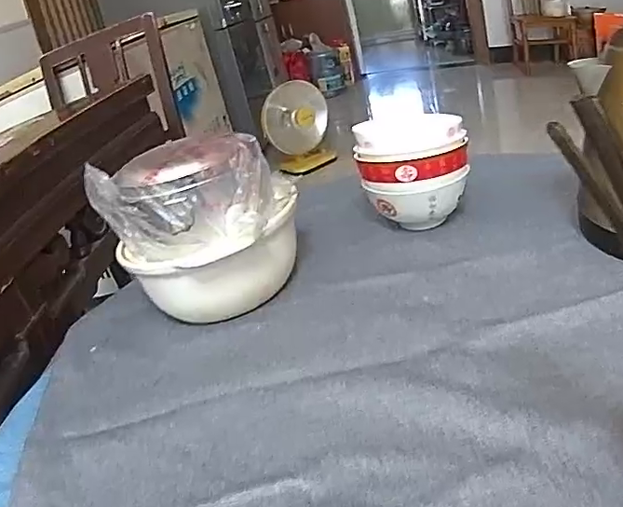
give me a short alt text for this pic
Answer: A table with a draped cover in a home, holding stacked bowls and a pot with a plastic bag on it.
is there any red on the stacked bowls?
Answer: Yes, one of the bowls has a wide red band.
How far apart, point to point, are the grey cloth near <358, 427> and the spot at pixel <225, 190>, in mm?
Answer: approx. 235 mm
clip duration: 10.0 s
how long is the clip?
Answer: The clip is 10.0 s long.
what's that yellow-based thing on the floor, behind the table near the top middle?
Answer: It looks like a round dish-shaped electric heater or fan on a yellow base.
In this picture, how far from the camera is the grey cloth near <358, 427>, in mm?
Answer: approx. 377 mm
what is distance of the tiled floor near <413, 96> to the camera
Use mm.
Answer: approx. 3681 mm
